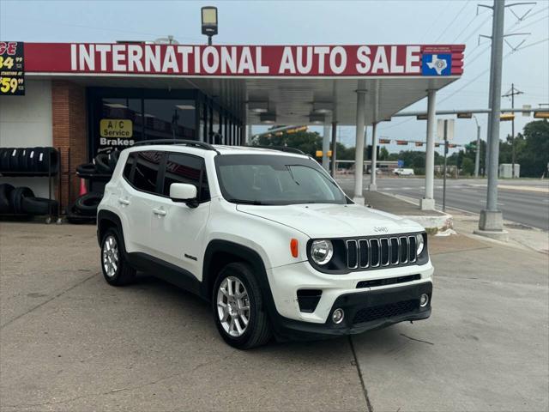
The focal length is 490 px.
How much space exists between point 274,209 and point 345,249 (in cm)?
83

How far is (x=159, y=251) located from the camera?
5445mm

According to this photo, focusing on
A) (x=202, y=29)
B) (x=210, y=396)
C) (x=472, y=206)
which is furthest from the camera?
(x=472, y=206)

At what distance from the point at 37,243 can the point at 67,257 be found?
1.75m

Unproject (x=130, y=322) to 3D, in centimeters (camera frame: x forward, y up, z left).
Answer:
(511, -121, 149)

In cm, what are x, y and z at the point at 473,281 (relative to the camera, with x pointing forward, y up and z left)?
(764, -118, -308)

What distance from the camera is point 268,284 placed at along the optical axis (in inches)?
158

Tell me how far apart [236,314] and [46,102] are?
11.2 metres

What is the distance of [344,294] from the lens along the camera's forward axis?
12.7 ft

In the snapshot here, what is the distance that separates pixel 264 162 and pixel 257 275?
1600mm

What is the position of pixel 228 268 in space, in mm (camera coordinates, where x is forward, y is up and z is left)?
(4441, -561, 414)

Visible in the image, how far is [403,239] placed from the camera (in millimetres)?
4348

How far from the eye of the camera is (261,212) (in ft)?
14.4

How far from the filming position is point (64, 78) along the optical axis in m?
12.8

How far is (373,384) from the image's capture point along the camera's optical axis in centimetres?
385

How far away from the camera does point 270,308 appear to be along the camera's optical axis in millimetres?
4035

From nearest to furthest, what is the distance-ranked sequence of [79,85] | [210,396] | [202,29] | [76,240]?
[210,396], [76,240], [79,85], [202,29]

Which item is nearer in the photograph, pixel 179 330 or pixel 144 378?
pixel 144 378

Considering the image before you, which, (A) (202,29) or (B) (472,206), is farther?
(B) (472,206)

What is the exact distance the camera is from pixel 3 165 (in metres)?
12.6

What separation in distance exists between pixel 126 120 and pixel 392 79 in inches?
297

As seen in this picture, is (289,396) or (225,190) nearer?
(289,396)

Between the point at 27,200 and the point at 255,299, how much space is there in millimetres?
10277
